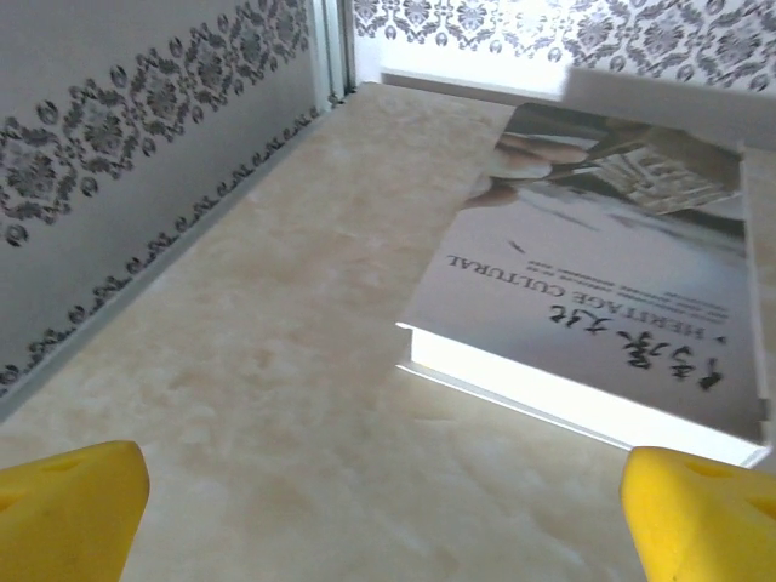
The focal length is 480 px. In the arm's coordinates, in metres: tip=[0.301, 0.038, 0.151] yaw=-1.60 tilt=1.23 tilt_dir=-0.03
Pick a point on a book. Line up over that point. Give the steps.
Book: at (605, 292)
Spot straight below the gripper: below the image
Gap right in the image ≈ 0.121 m
Gap up in the image ≈ 0.143 m
Image right, in the arm's axes = (cos(yaw), sin(yaw)) = (cos(-1.60), sin(-1.60)) = (-0.029, -1.000)
Image up, in the arm's axes = (-sin(yaw), cos(yaw)) = (1.000, -0.029)
Move = gap right · image right + gap up · image up = 0.121 · (-0.029, -1.000) + 0.143 · (1.000, -0.029) = (0.139, -0.125) m
New position = tip + move = (0.301, 0.038) + (0.139, -0.125) = (0.440, -0.087) m
Distance to move = √(0.139² + (-0.125)²) = 0.187 m
Lined up before the move (within 0.02 m)? 0.187 ≥ 0.02, so no
